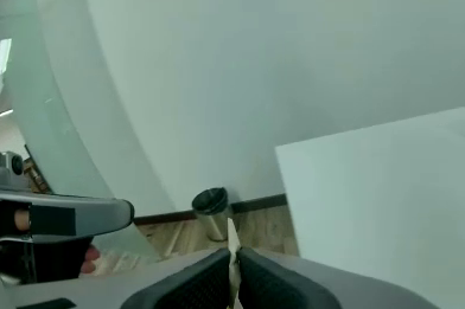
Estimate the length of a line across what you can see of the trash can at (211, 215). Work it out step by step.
True size ≈ 20.9 cm
Opposite edges: (198, 219), (230, 211)
Apparent size = √((230 - 198)² + (219 - 211)²) = 33 px
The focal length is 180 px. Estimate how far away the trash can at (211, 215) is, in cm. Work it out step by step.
Distance from the camera = focal length · true size / apparent size = 180 · 20.9 / 33 = 114.0 cm
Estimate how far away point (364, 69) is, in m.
0.848
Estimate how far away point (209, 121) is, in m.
1.073
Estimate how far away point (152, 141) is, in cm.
116.5
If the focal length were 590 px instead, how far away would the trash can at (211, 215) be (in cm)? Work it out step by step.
Distance from the camera = focal length · true size / apparent size = 590 · 20.9 / 33 = 373.7 cm
